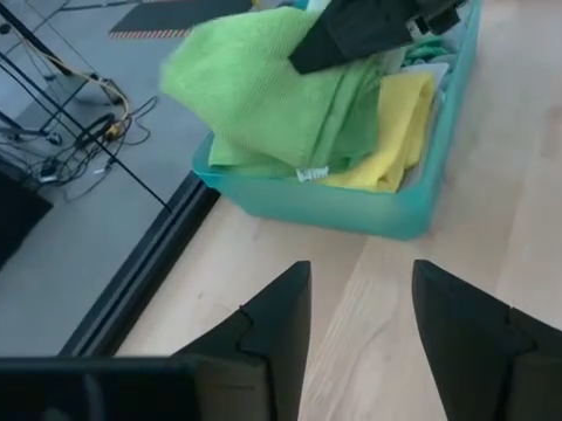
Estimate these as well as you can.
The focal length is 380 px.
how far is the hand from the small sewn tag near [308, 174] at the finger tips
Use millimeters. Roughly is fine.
151
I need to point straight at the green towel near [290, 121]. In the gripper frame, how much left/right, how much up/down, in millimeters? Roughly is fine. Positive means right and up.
(-35, 28)
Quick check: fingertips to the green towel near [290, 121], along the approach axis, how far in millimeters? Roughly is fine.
154
